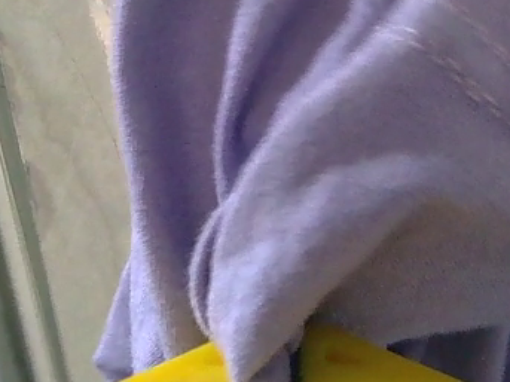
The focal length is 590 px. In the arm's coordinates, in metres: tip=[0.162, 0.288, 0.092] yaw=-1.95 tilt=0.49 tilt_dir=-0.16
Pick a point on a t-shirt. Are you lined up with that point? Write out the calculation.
T-shirt: at (479, 106)
Spot straight below the gripper: (318, 259)
Error right in the image ≈ 0.025 m
Error up in the image ≈ 0.038 m
Image right, in the arm's axes = (cos(yaw), sin(yaw)) = (cos(-1.95), sin(-1.95)) = (-0.370, -0.929)
Image up, in the arm's axes = (-sin(yaw), cos(yaw)) = (0.929, -0.370)
Move = error right × image right + error up × image up = 0.025 × (-0.370, -0.929) + 0.038 × (0.929, -0.370) = (0.026, -0.037) m
New position = tip + move = (0.162, 0.288) + (0.026, -0.037) = (0.188, 0.251) m
Length of the move = √(0.026² + (-0.037)²) = 0.045 m
Lined up (within 0.02 m)? 0.045 ≥ 0.02, so no
